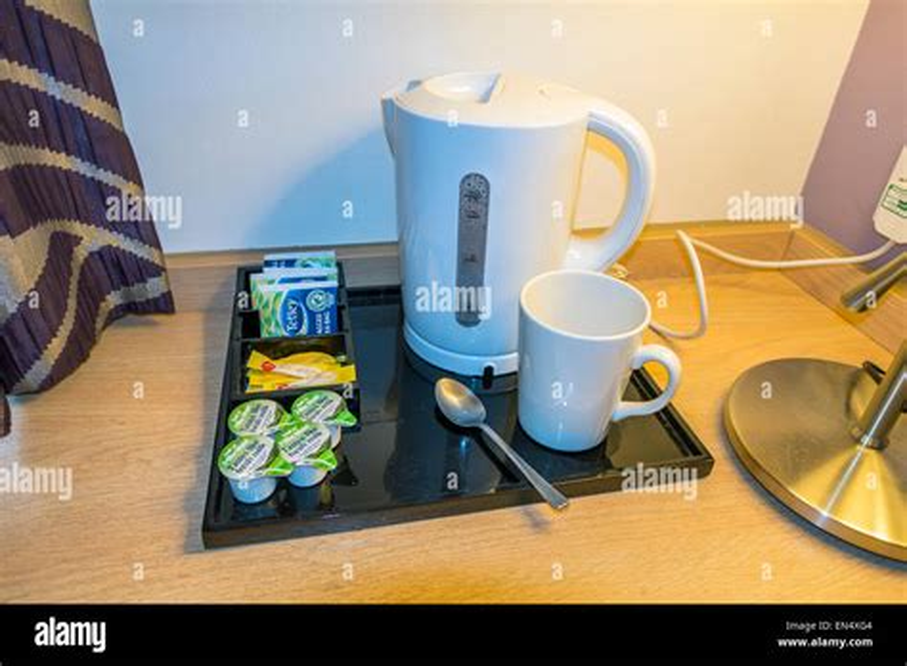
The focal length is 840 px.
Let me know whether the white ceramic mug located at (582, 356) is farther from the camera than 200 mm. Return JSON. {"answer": true}
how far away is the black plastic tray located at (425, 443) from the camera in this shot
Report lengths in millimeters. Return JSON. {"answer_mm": 569}
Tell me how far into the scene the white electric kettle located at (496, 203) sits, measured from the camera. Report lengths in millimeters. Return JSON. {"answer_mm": 551}
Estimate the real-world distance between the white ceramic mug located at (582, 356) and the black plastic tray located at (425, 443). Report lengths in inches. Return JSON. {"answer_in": 5.0}
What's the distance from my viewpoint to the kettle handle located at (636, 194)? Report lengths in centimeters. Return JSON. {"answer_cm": 57.7}
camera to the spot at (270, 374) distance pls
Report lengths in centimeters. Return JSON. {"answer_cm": 60.5}
